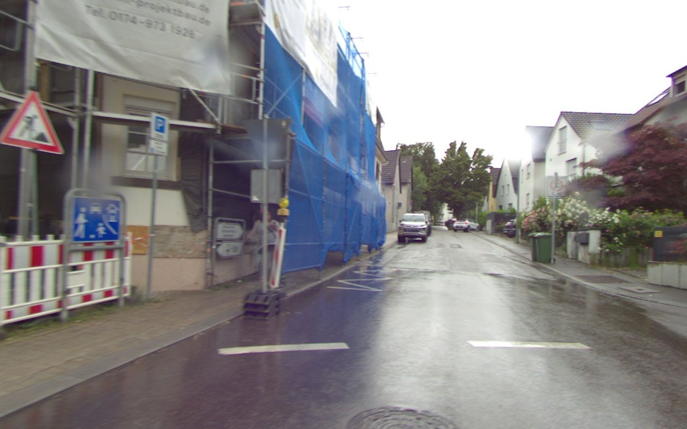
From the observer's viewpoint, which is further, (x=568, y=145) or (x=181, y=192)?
(x=568, y=145)

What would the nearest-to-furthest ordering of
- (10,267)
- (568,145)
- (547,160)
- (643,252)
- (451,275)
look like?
1. (10,267)
2. (451,275)
3. (643,252)
4. (568,145)
5. (547,160)

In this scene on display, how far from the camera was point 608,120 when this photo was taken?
37.1 metres

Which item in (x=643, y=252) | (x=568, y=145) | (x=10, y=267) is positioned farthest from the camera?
(x=568, y=145)

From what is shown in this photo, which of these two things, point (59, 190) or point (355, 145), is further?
point (355, 145)

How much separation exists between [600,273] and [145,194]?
12.2 meters

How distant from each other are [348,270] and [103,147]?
700 cm

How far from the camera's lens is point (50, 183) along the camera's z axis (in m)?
8.25

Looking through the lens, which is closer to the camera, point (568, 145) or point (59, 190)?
point (59, 190)

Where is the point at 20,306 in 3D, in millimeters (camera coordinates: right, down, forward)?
(-3800, 1042, 5237)

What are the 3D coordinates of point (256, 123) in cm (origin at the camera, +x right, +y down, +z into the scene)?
(-136, -136, 714)

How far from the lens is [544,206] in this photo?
77.4 ft

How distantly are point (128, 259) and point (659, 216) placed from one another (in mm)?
15976

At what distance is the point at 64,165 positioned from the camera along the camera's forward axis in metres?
8.18

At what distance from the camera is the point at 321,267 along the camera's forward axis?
41.6 feet

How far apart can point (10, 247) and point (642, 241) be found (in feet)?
58.9

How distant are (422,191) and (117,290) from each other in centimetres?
6939

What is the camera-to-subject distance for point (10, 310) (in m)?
5.09

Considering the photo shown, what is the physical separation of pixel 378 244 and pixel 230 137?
12.2m

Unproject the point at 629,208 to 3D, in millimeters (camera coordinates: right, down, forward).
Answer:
(11497, -210, 19011)

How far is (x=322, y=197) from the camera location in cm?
1077

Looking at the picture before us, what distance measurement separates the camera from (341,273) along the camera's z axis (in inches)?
480

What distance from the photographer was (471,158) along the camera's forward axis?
214 feet
